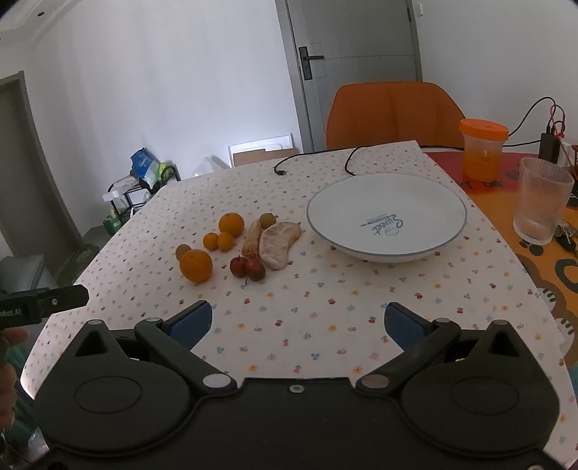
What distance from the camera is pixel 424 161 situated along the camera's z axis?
52.3cm

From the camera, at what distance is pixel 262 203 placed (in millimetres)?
479

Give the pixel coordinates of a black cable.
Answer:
(314,153)

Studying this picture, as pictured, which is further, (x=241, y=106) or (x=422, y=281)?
(x=241, y=106)

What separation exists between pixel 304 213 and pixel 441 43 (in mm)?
1449

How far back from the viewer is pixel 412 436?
0.124ft

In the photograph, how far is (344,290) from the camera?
278 millimetres

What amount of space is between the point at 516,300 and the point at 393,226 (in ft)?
0.624

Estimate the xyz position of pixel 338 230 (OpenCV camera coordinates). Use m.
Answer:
(0.054, -0.013, 0.351)

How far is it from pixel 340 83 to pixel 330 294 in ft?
5.513

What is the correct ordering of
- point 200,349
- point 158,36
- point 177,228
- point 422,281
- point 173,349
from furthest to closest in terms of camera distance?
point 158,36 → point 177,228 → point 422,281 → point 200,349 → point 173,349

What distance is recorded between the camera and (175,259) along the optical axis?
1.258 ft

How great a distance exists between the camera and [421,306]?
9.46 inches

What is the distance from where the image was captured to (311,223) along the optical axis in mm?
322

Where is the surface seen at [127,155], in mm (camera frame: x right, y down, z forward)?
(-1418, -708, 1858)

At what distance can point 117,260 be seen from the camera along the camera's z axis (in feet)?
1.356

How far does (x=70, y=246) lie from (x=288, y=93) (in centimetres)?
249.7

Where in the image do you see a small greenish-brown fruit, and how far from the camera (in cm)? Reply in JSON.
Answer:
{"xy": [268, 219], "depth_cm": 39.1}

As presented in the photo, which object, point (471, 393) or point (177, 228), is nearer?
point (471, 393)
